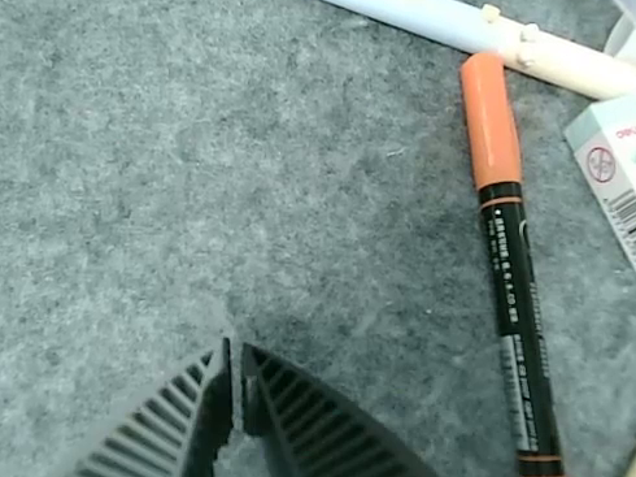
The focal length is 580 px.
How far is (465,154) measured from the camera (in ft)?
0.58

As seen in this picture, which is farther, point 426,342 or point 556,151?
point 556,151

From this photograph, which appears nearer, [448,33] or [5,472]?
[5,472]

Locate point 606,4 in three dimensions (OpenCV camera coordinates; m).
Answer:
(0.093, -0.075, 0.199)

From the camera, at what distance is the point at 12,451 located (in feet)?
0.46

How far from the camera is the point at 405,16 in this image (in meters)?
0.18

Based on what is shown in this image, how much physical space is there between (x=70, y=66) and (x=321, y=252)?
3.62 inches

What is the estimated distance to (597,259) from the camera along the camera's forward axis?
0.17 meters

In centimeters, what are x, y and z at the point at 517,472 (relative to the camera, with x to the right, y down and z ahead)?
(5.1, 6.0, 15.1)

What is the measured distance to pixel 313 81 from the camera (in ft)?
0.59

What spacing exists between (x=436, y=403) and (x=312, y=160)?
2.96 inches

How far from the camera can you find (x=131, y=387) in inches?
5.77

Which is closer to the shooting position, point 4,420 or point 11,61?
point 4,420

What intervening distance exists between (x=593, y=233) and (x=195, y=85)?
123 mm

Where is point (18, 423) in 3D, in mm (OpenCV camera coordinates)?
(-75, 46, 141)

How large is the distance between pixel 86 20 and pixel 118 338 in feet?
0.32

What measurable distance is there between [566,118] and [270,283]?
0.338 ft

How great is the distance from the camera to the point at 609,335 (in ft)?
0.54

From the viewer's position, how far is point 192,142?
0.17 meters

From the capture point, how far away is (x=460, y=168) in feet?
0.58

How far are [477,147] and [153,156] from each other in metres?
0.09
